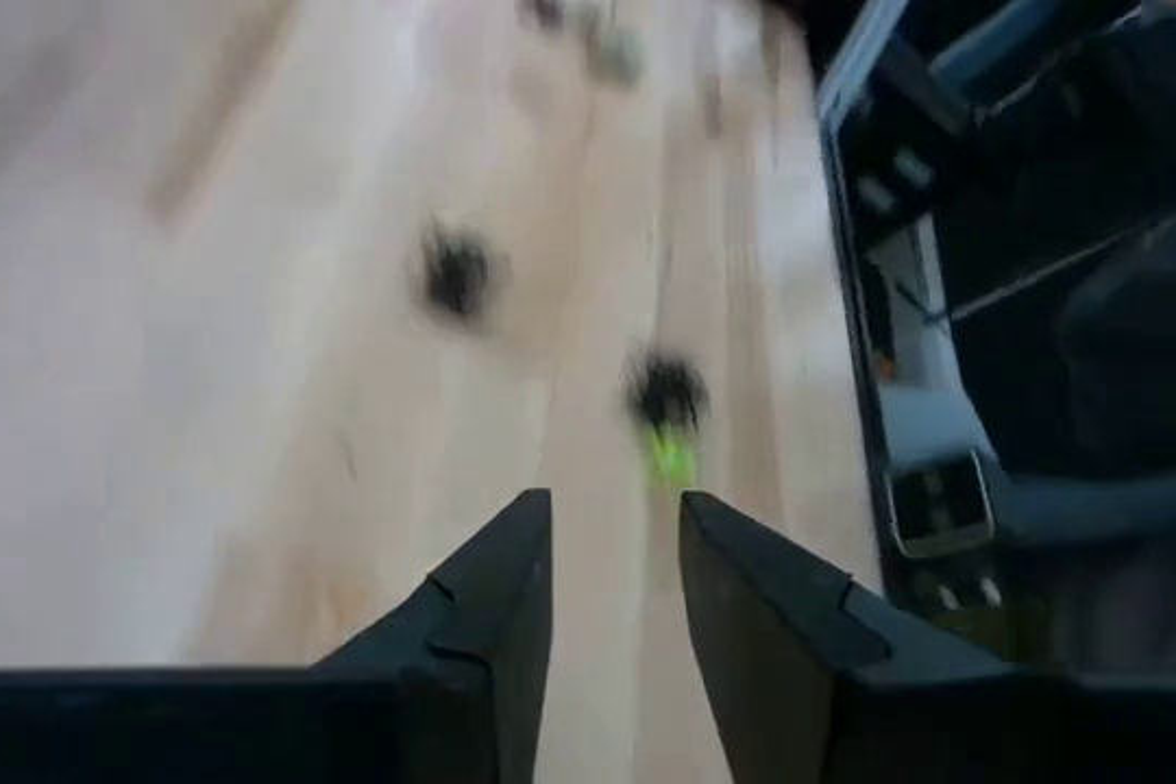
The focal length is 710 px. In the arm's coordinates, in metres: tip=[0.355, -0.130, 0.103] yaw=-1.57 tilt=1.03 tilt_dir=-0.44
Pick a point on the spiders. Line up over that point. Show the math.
Spiders: pixel (669, 414)
Spot straight below the gripper: (362, 643)
Error right in the picture ≈ 0.111 m
Error up in the picture ≈ 0.101 m
Picture right, in the arm's axes = (cos(yaw), sin(yaw)) = (cos(-1.57), sin(-1.57)) = (0.001, -1.000)
Picture up, in the arm's axes = (-sin(yaw), cos(yaw)) = (1.000, 0.001)
Move = error right × picture right + error up × picture up = 0.111 × (0.001, -1.000) + 0.101 × (1.000, 0.001) = (0.101, -0.111) m
Target = tip + move = (0.355, -0.130) + (0.101, -0.111) = (0.456, -0.241) m
Length of the move = √(0.101² + (-0.111)²) = 0.150 m
Lined up to begin with (within 0.02 m)? 0.150 ≥ 0.02, so no
